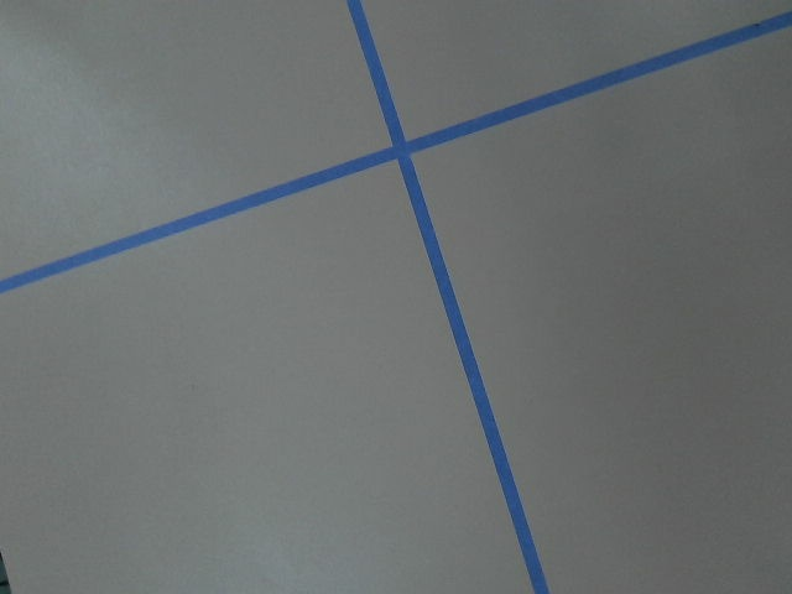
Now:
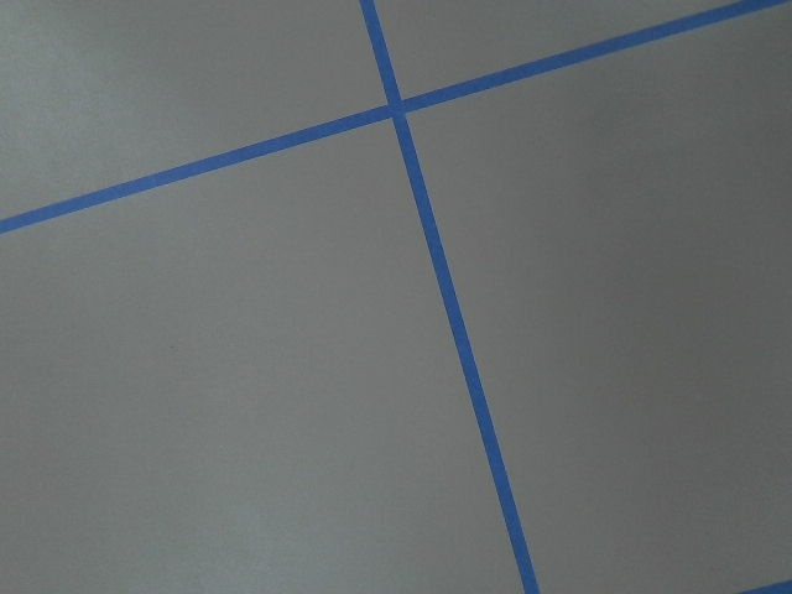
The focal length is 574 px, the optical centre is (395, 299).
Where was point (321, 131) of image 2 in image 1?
[329, 175]
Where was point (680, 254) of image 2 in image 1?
[686, 282]
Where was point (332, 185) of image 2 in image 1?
[341, 226]
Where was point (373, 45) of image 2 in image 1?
[376, 89]
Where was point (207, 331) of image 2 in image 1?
[227, 371]
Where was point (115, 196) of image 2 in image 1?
[136, 244]
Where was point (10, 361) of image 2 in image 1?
[42, 405]
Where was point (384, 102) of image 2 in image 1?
[389, 144]
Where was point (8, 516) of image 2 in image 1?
[45, 553]
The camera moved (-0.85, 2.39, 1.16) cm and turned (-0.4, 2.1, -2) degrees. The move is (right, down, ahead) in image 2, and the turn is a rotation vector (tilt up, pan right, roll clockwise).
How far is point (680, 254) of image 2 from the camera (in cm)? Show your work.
Match in image 1: (686, 282)
Lens distortion: small
Without the rotation = (686, 282) rotated by (0.4, -2.1, 2) degrees = (661, 288)
Shift in y = 288 − 254 = 34 px
Pixels from centre = 288 − 299 = -11 px
Depth = (focal length × move down − pixels from centre × move ahead) / shift = (574 × 2.39 − (-11) × 1.16) / 34 = (1371.86 − (-12.76)) / 34 = 1384.62 / 34 = 40.7 cm
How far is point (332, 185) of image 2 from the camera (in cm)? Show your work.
Match in image 1: (341, 226)
Lens distortion: small
Without the rotation = (341, 226) rotated by (0.4, -2.1, 2) degrees = (322, 219)
Shift in y = 219 − 185 = 34 px
Pixels from centre = 219 − 299 = -80 px
Depth = (focal length × move down − pixels from centre × move ahead) / shift = (574 × 2.39 − (-80) × 1.16) / 34 = (1371.86 − (-92.8)) / 34 = 1464.66 / 34 = 43.1 cm
